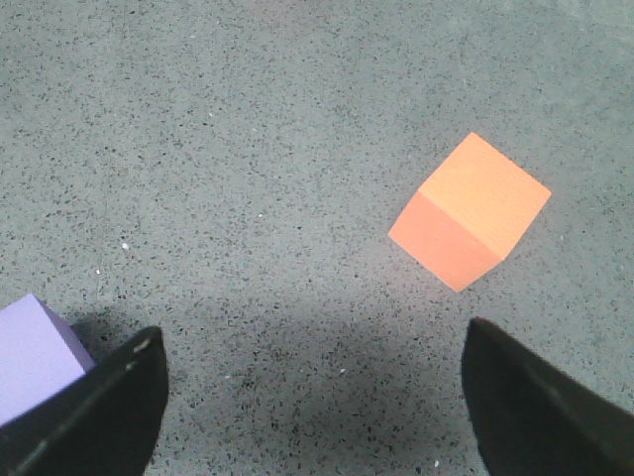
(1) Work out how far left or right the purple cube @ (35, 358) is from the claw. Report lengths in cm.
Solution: Left: 12.1 cm.
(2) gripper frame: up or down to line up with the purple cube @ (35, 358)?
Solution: Down.
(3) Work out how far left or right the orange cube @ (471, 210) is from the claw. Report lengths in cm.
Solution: Right: 8.4 cm.
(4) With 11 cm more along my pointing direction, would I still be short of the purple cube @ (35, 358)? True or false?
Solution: False.
